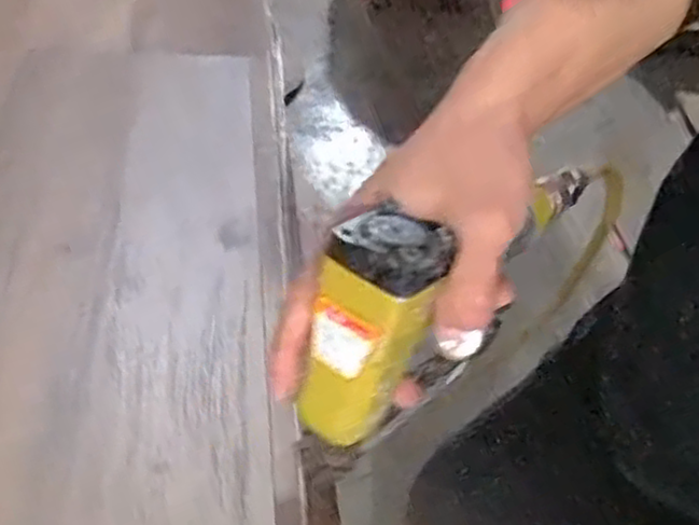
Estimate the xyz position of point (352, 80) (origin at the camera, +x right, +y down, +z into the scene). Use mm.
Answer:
(-1, -579, 2477)

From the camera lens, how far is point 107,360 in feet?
1.475

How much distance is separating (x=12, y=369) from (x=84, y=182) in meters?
0.184

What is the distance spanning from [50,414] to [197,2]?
534 millimetres

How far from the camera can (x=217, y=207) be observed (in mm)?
561

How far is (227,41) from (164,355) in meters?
0.426

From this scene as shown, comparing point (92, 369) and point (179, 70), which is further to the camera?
point (179, 70)

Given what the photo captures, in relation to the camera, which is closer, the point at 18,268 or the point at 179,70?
the point at 18,268

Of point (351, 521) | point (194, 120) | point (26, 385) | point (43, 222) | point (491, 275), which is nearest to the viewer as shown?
point (491, 275)

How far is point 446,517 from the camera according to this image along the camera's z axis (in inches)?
18.81

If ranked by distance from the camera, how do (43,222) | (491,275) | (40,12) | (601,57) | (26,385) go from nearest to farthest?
(491,275), (601,57), (26,385), (43,222), (40,12)

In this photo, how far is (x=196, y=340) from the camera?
0.468 m

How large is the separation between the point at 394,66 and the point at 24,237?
216.7 cm

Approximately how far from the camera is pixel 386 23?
2683 mm

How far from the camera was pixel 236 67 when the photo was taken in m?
0.699

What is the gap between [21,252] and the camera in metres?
0.494

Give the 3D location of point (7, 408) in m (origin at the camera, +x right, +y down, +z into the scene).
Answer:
(-0.201, 0.085, 0.413)

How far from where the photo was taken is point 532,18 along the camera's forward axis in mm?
355

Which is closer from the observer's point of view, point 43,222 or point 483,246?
point 483,246

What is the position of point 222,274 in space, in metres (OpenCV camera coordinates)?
(-0.088, 0.009, 0.508)

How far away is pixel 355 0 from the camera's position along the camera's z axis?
2.760 metres

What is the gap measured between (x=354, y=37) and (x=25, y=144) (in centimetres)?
219.1

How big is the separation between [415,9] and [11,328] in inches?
95.34
